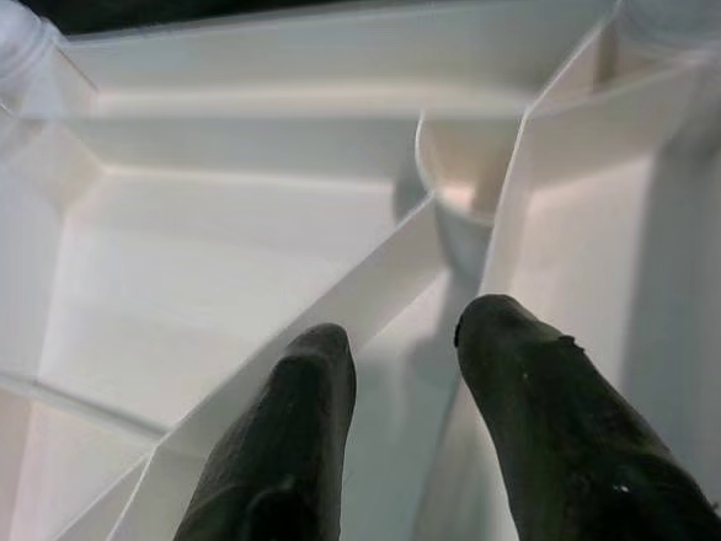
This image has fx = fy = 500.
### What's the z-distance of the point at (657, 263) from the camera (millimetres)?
133 millimetres

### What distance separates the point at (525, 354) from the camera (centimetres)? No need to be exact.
7 centimetres

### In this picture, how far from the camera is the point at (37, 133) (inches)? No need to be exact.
9 inches

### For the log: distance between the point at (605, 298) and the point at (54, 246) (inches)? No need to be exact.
9 inches

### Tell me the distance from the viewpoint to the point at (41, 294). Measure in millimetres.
209 millimetres

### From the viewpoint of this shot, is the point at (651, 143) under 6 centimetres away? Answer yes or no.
no

